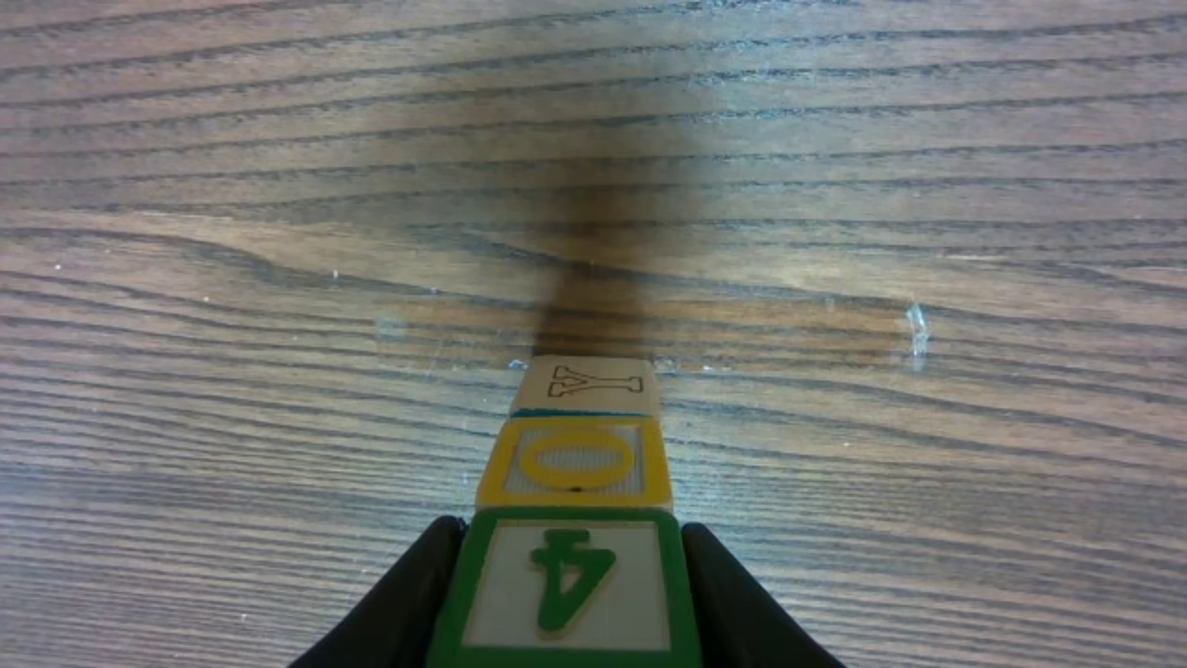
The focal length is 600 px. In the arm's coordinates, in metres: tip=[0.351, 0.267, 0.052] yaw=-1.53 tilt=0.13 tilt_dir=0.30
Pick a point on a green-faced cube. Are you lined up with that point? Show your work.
Green-faced cube: pixel (570, 596)
Where the gripper would land: (597, 402)
Gap right in the picture ≈ -0.002 m
Gap up in the picture ≈ 0.011 m, ignoring height (the point only appears below the landing spot because of the viewpoint)
Picture right, in the arm's axes = (cos(yaw), sin(yaw)) = (cos(-1.53), sin(-1.53)) = (0.041, -0.999)
Picture up, in the arm's axes = (-sin(yaw), cos(yaw)) = (0.999, 0.041)
Move = gap right × picture right + gap up × picture up = -0.002 × (0.041, -0.999) + 0.011 × (0.999, 0.041) = (0.011, 0.002) m
Target = tip + move = (0.351, 0.267) + (0.011, 0.002) = (0.362, 0.269) m
Distance to move = √(0.011² + 0.002²) = 0.011 m
Lined up (within 0.02 m)? 0.011 < 0.02, so yes
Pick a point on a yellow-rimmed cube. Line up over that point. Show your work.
Yellow-rimmed cube: pixel (587, 462)
Where the gripper would land: (597, 402)
Gap right in the picture ≈ 0.000 m
Gap up in the picture ≈ 0.013 m, ignoring height (the point only appears below the landing spot because of the viewpoint)
Picture right, in the arm's axes = (cos(yaw), sin(yaw)) = (cos(-1.53), sin(-1.53)) = (0.041, -0.999)
Picture up, in the arm's axes = (-sin(yaw), cos(yaw)) = (0.999, 0.041)
Move = gap right × picture right + gap up × picture up = 0.000 × (0.041, -0.999) + 0.013 × (0.999, 0.041) = (0.013, 0.001) m
Target = tip + move = (0.351, 0.267) + (0.013, 0.001) = (0.364, 0.268) m
Distance to move = √(0.013² + 0.001²) = 0.013 m
Lined up before the move (within 0.02 m)? 0.013 < 0.02, so yes
